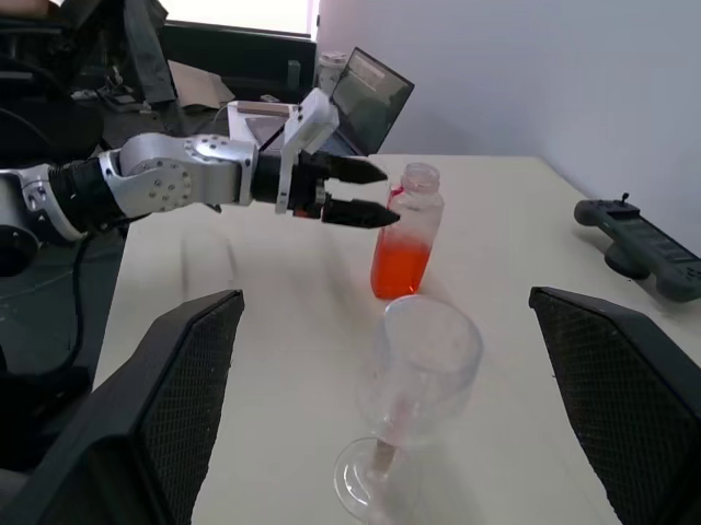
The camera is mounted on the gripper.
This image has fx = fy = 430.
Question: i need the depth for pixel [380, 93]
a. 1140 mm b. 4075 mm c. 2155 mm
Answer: a

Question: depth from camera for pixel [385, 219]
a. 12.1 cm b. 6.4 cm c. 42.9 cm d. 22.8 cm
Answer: c

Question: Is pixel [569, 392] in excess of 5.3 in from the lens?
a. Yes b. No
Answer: b

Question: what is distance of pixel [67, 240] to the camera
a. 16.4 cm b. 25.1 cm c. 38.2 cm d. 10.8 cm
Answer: c

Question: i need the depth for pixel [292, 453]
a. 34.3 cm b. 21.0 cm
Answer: a

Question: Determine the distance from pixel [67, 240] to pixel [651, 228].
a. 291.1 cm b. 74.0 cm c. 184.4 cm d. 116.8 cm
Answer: b

